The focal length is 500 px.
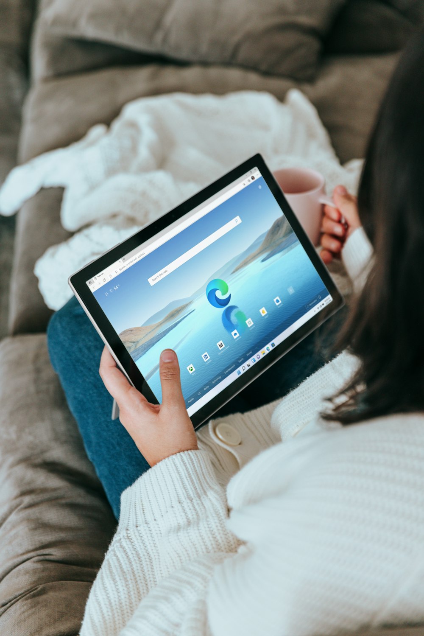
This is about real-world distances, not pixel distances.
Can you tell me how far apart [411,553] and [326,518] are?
0.06 meters

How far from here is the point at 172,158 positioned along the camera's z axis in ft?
3.80

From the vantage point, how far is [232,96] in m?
1.26

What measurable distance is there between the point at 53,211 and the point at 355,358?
86cm

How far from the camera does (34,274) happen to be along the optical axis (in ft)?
3.69

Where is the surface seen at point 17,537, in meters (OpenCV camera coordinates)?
(-0.29, 0.33, 0.75)

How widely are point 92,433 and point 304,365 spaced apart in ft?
1.15

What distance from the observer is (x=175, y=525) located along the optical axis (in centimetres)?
56

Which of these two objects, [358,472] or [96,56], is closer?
[358,472]

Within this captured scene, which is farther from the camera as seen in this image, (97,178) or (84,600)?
(97,178)

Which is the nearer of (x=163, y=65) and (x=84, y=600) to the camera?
(x=84, y=600)

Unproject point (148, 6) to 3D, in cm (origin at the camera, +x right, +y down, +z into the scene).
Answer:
(-17, -85, 135)

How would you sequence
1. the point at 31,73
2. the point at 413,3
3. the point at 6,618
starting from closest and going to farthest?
the point at 6,618, the point at 413,3, the point at 31,73

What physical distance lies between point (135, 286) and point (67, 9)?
46.4 inches

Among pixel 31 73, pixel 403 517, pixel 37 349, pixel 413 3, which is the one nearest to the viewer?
pixel 403 517

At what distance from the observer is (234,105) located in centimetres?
125

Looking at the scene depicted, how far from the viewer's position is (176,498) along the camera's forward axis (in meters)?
0.57

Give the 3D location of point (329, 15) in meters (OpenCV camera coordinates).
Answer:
(0.31, -0.81, 1.34)

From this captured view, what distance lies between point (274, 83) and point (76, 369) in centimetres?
100

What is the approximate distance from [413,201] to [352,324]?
5.6 inches

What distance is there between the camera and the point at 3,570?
28.5 inches

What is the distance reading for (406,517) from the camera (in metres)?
0.37

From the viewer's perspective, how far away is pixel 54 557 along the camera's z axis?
2.36 ft
